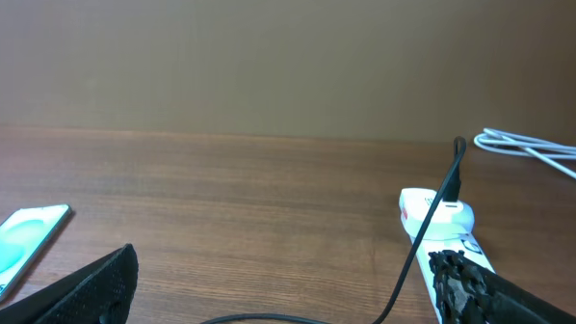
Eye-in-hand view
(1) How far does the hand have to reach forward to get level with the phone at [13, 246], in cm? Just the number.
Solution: 19.6
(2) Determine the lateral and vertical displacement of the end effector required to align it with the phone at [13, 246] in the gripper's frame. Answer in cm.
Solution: 30.8 to the left, 17.1 down
